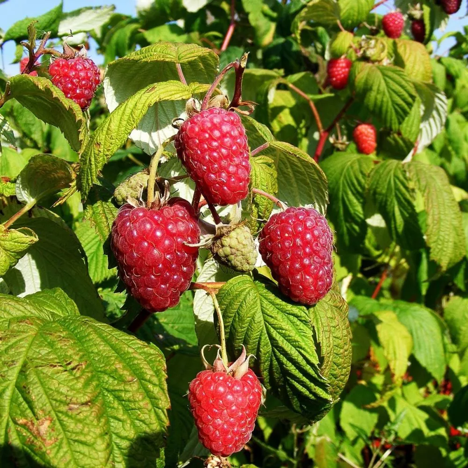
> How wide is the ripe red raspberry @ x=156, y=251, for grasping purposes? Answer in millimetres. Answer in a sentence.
The span of the ripe red raspberry @ x=156, y=251 from edge to edge is 20 mm.
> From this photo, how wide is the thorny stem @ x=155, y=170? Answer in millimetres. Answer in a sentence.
The thorny stem @ x=155, y=170 is roughly 2 mm across.
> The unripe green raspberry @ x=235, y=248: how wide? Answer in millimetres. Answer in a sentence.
To grasp the unripe green raspberry @ x=235, y=248, the gripper must open about 10 mm.
